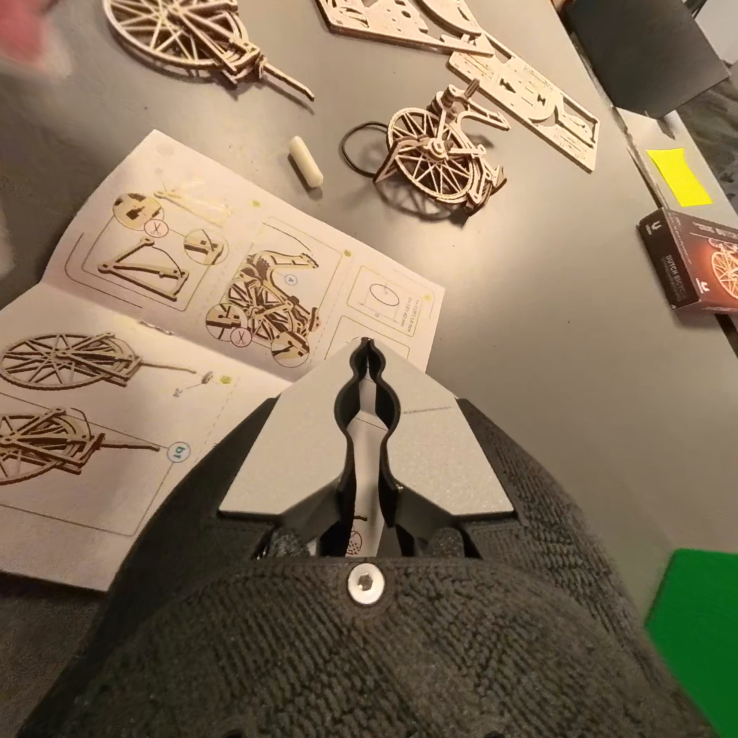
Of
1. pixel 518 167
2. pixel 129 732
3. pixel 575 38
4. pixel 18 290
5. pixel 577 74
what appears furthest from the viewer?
pixel 575 38

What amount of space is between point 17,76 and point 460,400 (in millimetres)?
242

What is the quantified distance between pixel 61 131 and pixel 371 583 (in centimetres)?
22.0

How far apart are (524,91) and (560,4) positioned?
0.362 metres

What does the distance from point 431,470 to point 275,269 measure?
0.418 feet

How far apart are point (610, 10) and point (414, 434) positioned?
694 millimetres

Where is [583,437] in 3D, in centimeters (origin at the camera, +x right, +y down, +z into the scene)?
(13.2, 4.2, 19.1)

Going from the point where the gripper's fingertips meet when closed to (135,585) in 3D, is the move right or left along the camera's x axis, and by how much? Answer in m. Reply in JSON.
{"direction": "left", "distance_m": 0.040}

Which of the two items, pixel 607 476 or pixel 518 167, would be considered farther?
pixel 518 167

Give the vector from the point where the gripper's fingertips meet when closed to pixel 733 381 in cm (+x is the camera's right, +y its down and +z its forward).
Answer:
(31.5, 2.4, 11.4)

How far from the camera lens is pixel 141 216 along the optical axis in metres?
0.141

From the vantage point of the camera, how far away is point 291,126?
18.8cm

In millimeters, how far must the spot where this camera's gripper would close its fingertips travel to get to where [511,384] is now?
94

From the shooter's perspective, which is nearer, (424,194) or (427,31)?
(424,194)

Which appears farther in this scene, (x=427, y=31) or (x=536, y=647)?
(x=427, y=31)

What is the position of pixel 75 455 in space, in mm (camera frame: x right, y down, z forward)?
(-104, 30, 109)

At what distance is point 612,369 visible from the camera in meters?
0.219

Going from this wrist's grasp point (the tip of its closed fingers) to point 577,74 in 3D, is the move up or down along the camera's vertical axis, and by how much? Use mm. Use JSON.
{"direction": "up", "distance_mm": 321}

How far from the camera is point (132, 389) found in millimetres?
121

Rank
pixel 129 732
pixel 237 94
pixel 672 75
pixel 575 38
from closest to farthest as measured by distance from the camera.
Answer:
1. pixel 129 732
2. pixel 237 94
3. pixel 672 75
4. pixel 575 38

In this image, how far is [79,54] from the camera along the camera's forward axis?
156 millimetres

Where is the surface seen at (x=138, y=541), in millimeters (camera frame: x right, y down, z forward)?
(-45, 33, 60)

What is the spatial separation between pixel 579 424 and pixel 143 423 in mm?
231

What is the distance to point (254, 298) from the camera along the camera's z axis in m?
0.148

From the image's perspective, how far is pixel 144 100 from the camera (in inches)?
6.30

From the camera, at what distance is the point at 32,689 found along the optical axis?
0.090 metres

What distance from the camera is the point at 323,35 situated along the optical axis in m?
0.223
